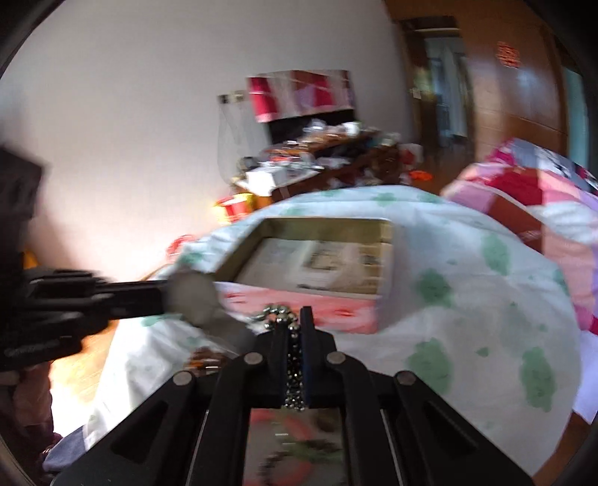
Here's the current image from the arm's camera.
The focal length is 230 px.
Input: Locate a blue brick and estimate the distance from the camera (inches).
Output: not in the image
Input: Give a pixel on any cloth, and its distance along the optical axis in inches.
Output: [473, 311], 7 inches
